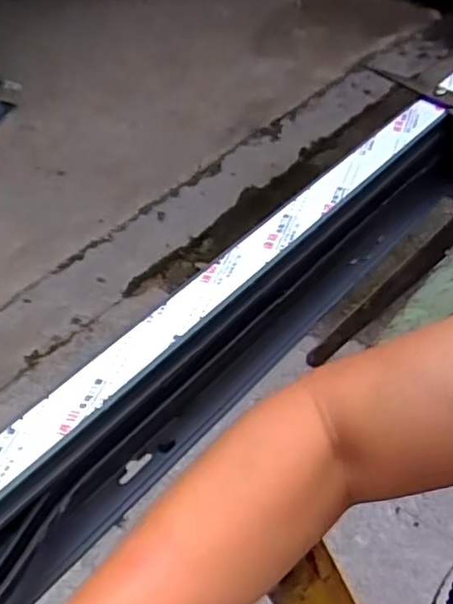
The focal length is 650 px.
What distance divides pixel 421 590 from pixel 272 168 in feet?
6.386

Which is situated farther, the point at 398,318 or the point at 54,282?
the point at 54,282

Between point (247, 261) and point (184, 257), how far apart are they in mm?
1899

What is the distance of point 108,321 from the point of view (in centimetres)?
207.8

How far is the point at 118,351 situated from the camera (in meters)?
0.428

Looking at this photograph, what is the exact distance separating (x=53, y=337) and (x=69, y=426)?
5.753ft

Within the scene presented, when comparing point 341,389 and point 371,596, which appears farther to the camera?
point 371,596

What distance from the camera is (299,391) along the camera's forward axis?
35.8 centimetres

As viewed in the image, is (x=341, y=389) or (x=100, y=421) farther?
(x=100, y=421)

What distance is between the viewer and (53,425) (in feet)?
1.271

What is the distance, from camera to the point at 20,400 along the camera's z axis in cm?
192.4

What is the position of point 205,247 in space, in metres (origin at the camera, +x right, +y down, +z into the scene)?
(-0.076, -0.200, 2.473)

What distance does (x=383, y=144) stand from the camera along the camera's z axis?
24.13 inches

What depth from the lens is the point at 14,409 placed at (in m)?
1.911

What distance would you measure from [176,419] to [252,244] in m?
0.147

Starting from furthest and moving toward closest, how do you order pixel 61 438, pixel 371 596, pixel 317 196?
pixel 371 596
pixel 317 196
pixel 61 438

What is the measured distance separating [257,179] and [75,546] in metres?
2.548

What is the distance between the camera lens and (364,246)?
599mm

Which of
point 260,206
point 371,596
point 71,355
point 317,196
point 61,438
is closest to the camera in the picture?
point 61,438

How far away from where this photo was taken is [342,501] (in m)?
0.361

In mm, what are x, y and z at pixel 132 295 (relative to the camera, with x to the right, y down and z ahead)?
(-316, -19, 2221)

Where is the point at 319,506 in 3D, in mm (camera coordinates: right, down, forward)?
(52, 113, 347)

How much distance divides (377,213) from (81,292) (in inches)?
67.63
